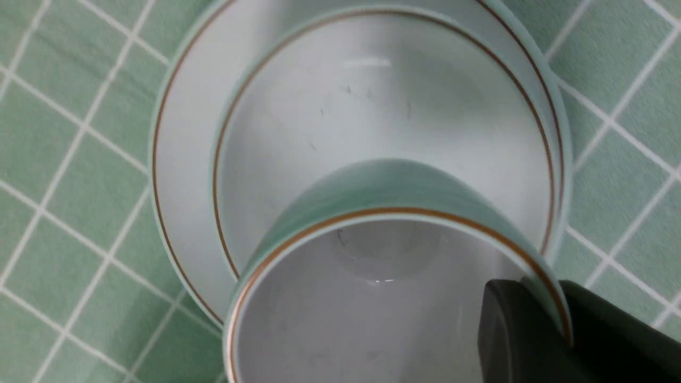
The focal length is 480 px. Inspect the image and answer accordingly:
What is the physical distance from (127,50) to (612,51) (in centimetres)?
21.4

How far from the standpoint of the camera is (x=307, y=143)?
216mm

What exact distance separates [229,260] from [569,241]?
15.8 cm

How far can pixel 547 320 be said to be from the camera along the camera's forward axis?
0.10m

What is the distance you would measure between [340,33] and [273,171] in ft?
0.22

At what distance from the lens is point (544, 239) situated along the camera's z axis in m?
0.21

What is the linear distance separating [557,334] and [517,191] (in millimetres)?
123

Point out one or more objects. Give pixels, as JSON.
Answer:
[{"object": "cup", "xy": [393, 194]}]

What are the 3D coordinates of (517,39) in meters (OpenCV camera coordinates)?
(0.074, -0.066, 0.203)

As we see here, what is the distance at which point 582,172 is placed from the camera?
221mm

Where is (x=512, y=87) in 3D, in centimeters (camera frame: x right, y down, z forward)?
(7.0, -4.6, 20.1)

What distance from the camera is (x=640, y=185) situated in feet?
0.72

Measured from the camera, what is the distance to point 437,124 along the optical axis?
0.690 ft

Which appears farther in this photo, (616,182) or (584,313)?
(616,182)

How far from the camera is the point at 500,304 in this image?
0.339 ft

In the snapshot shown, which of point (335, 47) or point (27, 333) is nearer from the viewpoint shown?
point (335, 47)

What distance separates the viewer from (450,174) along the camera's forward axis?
0.21 meters

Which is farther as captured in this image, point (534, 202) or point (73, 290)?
point (73, 290)
